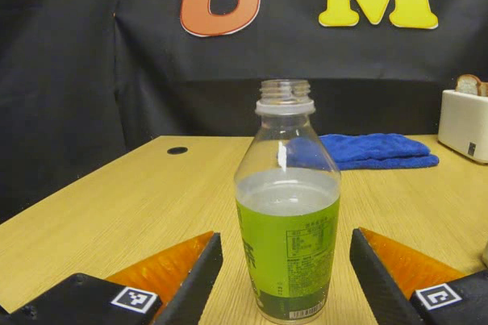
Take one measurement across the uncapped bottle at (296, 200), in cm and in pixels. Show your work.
Physical span ≈ 5.3 cm
Edges: (237, 205), (339, 198)
Apparent span = √((339 − 237)² + (205 − 198)²) = 102 px
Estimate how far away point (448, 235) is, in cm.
23.2
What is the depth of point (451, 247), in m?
0.21
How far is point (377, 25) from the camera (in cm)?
57.7
